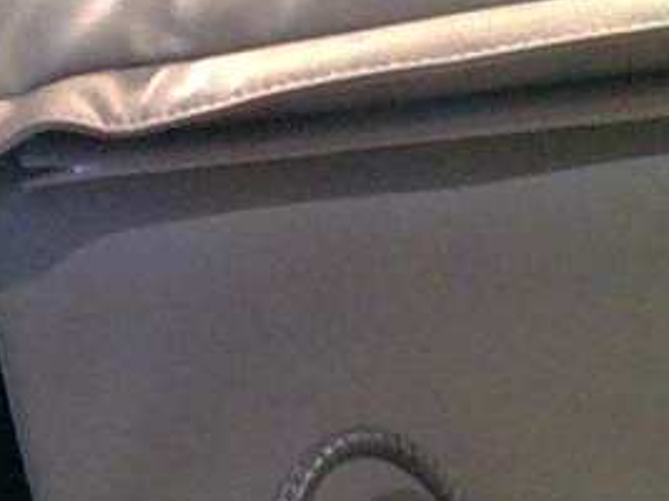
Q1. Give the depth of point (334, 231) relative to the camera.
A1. 15.6 in, roughly.

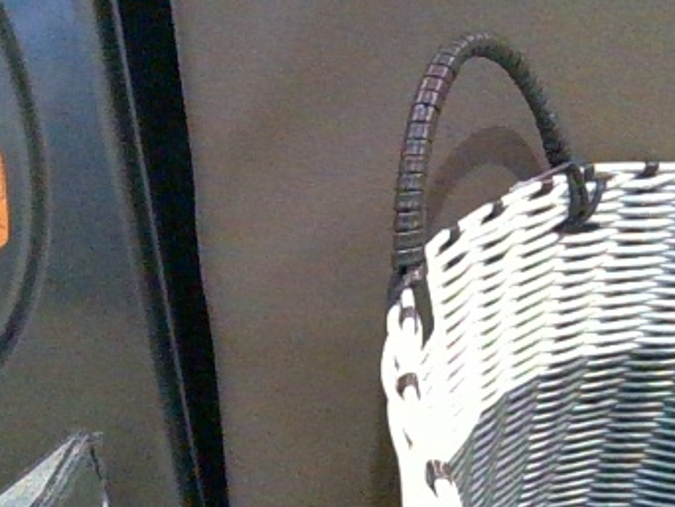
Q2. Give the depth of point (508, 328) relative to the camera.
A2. 16.1 in, roughly.

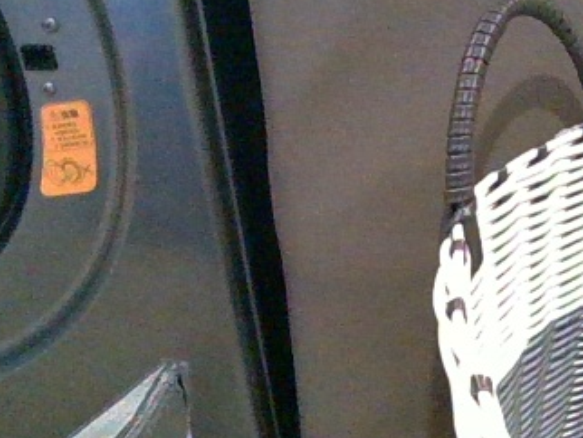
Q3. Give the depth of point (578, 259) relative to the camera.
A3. 16.0 in, roughly.

